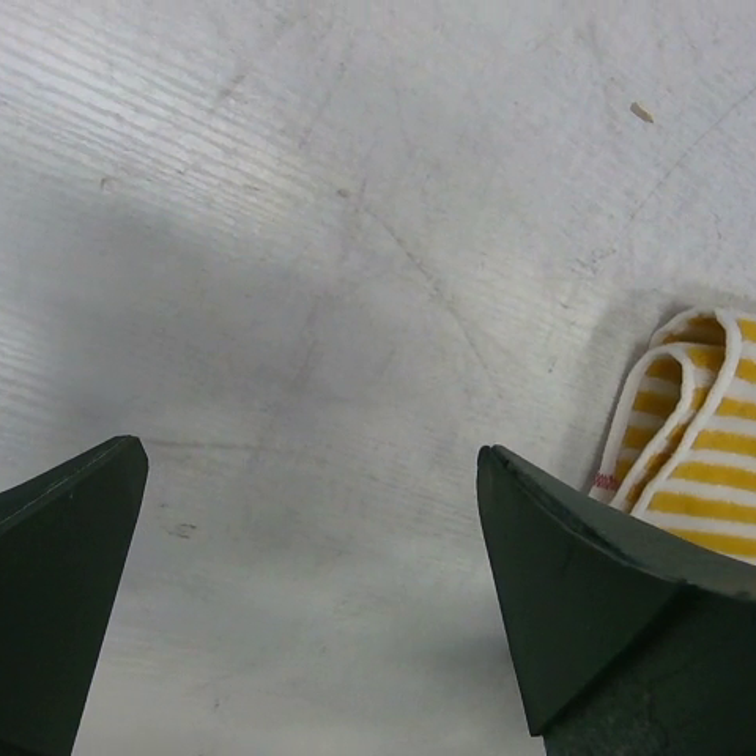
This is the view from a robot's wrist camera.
From the jaws, how far left or right is the striped towel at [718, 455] (cm)? Roughly is fine. Just the number. Count left as positive.
-17
How far is the striped towel from me, looking through this camera (cm)? Roughly is fine. Just the number.
26
